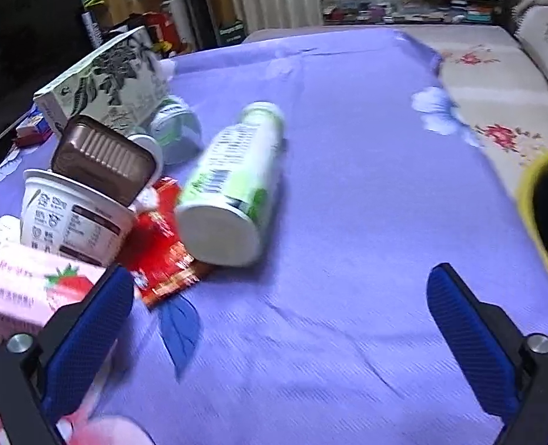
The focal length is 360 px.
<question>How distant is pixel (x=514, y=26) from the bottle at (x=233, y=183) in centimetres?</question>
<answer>Around 220.9 cm.</answer>
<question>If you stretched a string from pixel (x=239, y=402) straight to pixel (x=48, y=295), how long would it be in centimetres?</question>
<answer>Around 10.9 cm.</answer>
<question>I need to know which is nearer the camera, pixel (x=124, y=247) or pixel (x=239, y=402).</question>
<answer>Pixel (x=239, y=402).</answer>
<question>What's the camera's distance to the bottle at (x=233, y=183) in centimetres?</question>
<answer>Around 19.9 cm.</answer>
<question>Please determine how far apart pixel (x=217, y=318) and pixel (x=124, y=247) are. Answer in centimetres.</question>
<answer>Around 9.6 cm.</answer>
